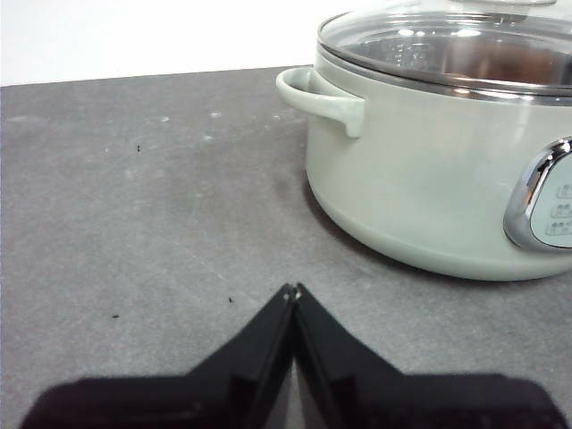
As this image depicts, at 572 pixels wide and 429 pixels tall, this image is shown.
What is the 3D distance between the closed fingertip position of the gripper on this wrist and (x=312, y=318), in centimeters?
3.0

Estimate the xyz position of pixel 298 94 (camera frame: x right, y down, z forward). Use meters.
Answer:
(0.003, -0.071, 0.239)

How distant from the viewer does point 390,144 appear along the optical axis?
23.3cm

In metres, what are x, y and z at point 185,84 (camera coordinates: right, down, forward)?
(-0.167, -0.205, 0.637)

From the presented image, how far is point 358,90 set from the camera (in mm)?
236

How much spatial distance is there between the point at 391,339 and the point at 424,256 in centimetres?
5.5

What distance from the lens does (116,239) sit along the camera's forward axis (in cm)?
32.2

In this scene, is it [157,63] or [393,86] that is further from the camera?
[157,63]

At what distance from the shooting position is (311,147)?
0.311 metres

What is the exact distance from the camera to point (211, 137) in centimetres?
48.0

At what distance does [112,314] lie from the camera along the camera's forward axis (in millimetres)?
260

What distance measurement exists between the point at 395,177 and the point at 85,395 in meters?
0.211

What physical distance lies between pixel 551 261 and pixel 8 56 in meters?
0.740

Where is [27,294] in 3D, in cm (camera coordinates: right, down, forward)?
(-17.9, 5.3, 27.4)

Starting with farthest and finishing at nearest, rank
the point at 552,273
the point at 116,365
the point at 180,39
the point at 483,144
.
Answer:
the point at 180,39 → the point at 552,273 → the point at 116,365 → the point at 483,144

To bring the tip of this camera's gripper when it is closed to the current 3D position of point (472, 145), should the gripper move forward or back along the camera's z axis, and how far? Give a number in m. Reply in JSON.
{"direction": "forward", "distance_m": 0.076}

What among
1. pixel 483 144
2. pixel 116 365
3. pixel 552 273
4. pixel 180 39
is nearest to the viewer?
pixel 483 144

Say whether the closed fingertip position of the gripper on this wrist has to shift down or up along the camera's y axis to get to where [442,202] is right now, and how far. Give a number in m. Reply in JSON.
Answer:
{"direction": "up", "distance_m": 0.034}

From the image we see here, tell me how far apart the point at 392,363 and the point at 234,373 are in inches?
6.92

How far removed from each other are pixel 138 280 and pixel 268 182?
0.158m

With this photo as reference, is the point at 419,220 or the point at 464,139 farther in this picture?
the point at 419,220

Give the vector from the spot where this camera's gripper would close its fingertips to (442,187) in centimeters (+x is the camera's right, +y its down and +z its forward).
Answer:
(8.4, -4.3, 9.3)

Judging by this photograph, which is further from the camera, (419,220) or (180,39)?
(180,39)

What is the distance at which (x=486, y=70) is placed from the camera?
375 mm

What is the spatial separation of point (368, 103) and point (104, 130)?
1.238 ft

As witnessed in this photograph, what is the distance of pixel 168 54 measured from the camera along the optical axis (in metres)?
0.672

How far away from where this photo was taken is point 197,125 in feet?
1.666
